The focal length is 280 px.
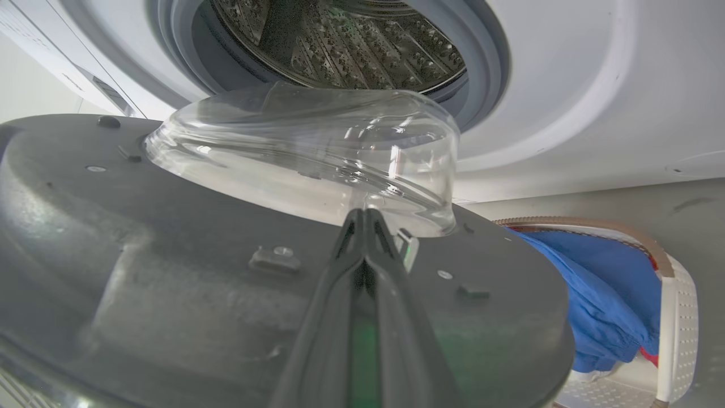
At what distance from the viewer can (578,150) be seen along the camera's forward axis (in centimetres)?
30.2

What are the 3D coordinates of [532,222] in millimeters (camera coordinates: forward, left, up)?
(412, -257, -33)

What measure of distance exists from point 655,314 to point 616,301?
0.134 ft

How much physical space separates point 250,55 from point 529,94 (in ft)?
1.140

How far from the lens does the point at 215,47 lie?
0.313 metres

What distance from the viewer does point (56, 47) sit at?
0.256 m

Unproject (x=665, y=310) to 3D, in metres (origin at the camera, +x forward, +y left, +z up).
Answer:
(0.260, -0.303, -0.110)

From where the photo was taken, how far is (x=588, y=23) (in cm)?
16.6

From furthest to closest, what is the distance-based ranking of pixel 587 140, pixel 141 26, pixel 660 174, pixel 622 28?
pixel 660 174 → pixel 587 140 → pixel 141 26 → pixel 622 28

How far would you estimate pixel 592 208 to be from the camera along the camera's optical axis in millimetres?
447

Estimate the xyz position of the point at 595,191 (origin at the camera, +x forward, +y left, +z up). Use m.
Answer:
(0.452, -0.389, 0.014)

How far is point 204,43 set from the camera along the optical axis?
288 mm

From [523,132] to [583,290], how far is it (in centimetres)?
22.7

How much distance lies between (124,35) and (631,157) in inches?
21.04

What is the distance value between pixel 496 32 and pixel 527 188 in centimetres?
35.3

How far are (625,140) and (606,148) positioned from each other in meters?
0.022

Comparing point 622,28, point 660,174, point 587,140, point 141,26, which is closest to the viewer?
point 622,28

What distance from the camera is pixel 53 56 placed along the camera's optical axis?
27.2 cm

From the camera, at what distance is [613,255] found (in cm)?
36.5

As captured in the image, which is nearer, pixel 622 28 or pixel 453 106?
pixel 622 28

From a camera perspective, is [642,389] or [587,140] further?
[642,389]

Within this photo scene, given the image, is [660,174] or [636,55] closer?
[636,55]

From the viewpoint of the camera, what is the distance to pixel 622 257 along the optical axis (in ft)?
1.178
